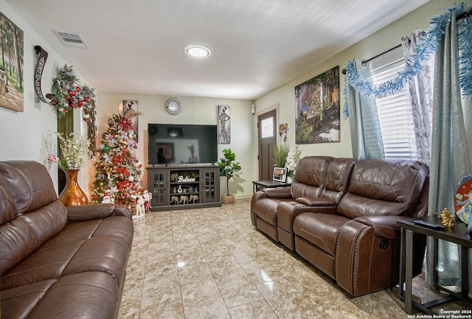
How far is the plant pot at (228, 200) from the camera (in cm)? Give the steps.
Edge pixels: (221, 199), (235, 199)
Real size: about 31.8 cm
Size in the image = 235 - 221 = 14 px
Focal length: about 230 px
Distance from the camera = focal length * real size / size in the image = 230 * 31.8 / 14 = 522.4 cm
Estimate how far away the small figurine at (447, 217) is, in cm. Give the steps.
Edge pixels: (440, 210), (454, 226)
Real size: about 14.0 cm
Size in the image = sqrt((454 - 440)^2 + (226 - 210)^2) = 21 px
Distance from the camera = focal length * real size / size in the image = 230 * 14.0 / 21 = 153.3 cm
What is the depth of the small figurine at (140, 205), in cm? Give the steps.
Edge pixels: (140, 196), (140, 217)
Real size: about 39.2 cm
Size in the image = 217 - 196 = 21 px
Distance from the camera = focal length * real size / size in the image = 230 * 39.2 / 21 = 429.3 cm
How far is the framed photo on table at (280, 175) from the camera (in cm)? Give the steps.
Edge pixels: (279, 167), (279, 182)
Real size: about 27.8 cm
Size in the image = 182 - 167 = 15 px
Distance from the camera = focal length * real size / size in the image = 230 * 27.8 / 15 = 426.3 cm
